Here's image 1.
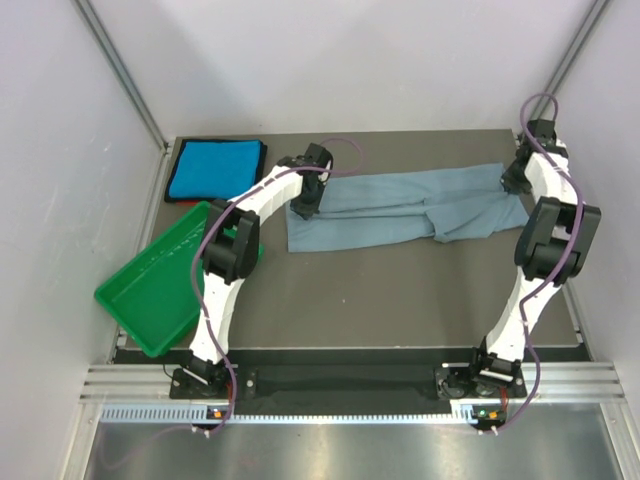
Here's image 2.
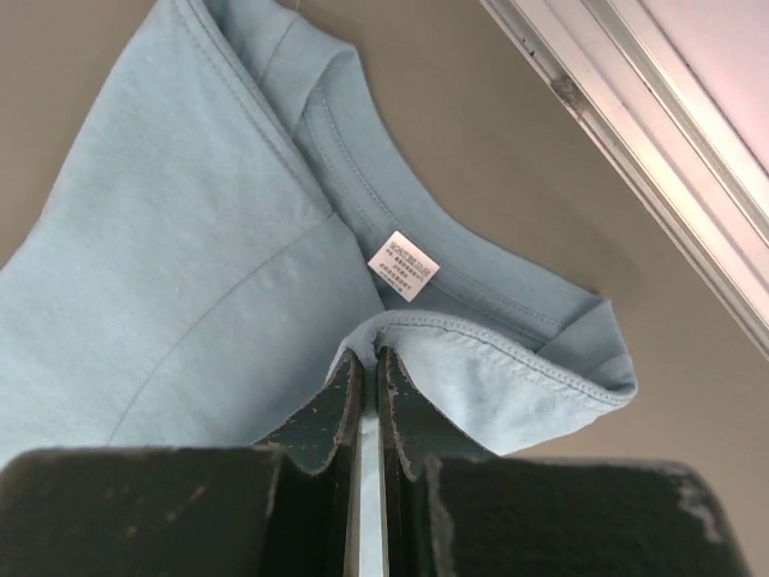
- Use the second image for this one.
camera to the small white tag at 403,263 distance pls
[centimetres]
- about 20.6 cm
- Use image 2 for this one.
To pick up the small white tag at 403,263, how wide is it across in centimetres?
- about 2.5 cm
